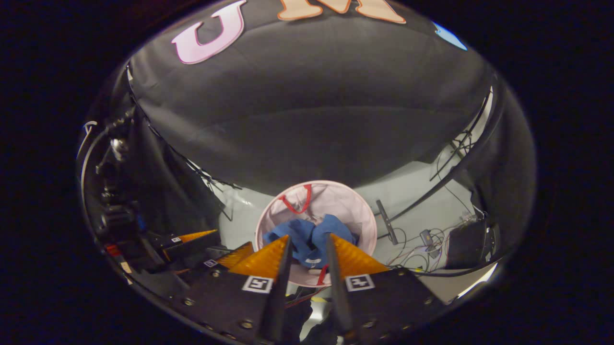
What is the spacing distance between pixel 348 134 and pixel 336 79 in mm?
228

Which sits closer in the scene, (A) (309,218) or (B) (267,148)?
(B) (267,148)

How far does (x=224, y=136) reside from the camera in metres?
0.504

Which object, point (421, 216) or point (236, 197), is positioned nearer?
point (421, 216)

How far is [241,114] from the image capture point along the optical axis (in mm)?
431

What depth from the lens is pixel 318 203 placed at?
23.72 inches

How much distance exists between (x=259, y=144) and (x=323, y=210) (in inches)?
15.97

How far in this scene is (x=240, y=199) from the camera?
3.484ft

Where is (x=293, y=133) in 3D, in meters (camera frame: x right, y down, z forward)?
(-0.050, -0.167, 0.511)

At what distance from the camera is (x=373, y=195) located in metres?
0.923

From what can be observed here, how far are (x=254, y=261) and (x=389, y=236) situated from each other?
91.2cm

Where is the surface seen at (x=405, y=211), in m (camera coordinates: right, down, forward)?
(0.378, 0.156, 0.496)

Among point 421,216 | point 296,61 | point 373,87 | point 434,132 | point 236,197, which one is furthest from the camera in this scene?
point 236,197

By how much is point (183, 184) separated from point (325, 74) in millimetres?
864

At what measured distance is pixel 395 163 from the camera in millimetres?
692

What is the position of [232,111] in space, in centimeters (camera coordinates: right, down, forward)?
(-24.9, -24.3, 41.7)

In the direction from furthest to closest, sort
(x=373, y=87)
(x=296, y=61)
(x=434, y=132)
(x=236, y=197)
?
(x=236, y=197), (x=434, y=132), (x=373, y=87), (x=296, y=61)

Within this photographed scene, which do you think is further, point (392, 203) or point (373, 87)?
point (392, 203)

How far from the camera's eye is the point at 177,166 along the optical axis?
56.6 cm

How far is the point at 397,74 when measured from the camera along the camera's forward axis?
280 millimetres

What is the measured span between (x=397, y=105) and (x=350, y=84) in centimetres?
17.2

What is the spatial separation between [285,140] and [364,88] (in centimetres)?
33.7

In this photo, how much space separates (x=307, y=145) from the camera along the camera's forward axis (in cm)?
55.9
